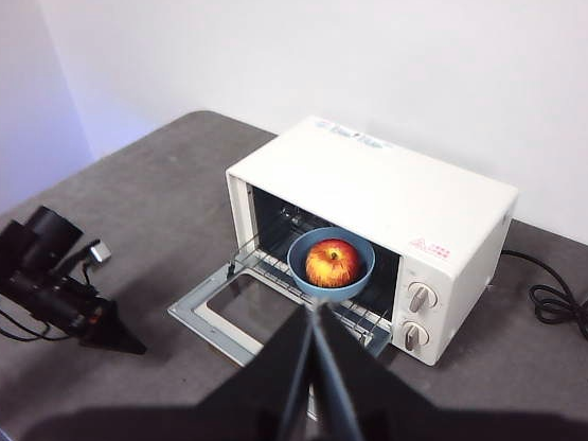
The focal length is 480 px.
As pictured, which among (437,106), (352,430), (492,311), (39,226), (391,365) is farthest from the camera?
(437,106)

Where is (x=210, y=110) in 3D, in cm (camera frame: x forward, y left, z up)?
(126.3, 21.8, 28.7)

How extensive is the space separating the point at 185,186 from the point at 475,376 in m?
0.670

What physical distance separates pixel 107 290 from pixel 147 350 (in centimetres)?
14.9

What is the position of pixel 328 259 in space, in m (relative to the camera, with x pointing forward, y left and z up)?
(0.630, -0.046, -0.051)

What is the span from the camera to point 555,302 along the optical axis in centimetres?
71.8

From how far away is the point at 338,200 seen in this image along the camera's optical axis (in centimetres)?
63.3

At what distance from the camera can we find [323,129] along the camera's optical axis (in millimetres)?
774

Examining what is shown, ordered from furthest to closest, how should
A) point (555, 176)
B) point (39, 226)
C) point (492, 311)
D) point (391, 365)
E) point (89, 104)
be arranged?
point (89, 104) → point (555, 176) → point (492, 311) → point (391, 365) → point (39, 226)

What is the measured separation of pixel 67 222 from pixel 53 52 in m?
1.034

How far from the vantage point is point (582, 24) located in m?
0.665

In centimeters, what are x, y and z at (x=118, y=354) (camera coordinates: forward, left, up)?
(70.7, 25.4, -19.5)

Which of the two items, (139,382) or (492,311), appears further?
(492,311)

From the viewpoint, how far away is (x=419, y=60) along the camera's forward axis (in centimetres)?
84.4

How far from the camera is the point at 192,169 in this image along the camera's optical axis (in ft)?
3.499

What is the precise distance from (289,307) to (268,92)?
55.8 cm

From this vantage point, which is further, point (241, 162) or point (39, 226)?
point (241, 162)

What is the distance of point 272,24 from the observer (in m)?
0.988

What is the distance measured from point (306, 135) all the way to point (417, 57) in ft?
0.857

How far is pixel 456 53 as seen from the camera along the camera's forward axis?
79.7 cm

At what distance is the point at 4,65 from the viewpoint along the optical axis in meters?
1.348

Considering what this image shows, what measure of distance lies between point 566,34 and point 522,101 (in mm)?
119
